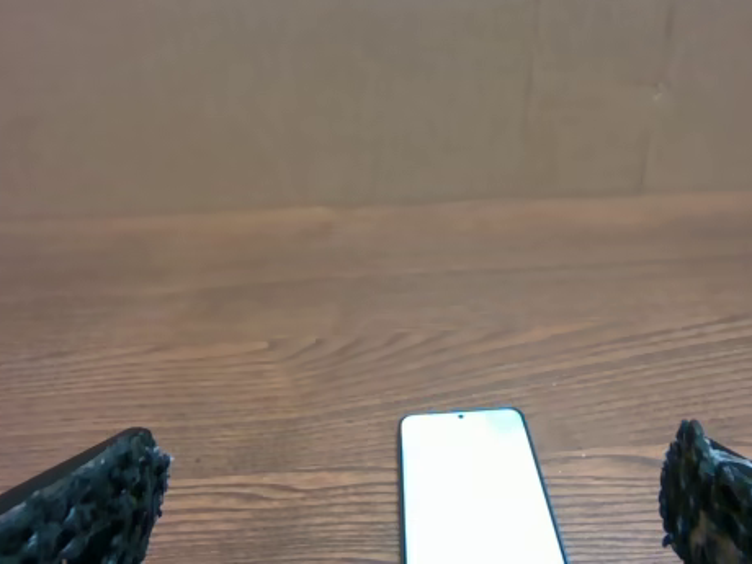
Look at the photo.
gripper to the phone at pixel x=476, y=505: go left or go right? right
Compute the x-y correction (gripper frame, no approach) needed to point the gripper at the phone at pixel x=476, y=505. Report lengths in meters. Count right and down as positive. (0.029, 0.154)
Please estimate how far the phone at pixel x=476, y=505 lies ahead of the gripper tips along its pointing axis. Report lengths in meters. 0.119
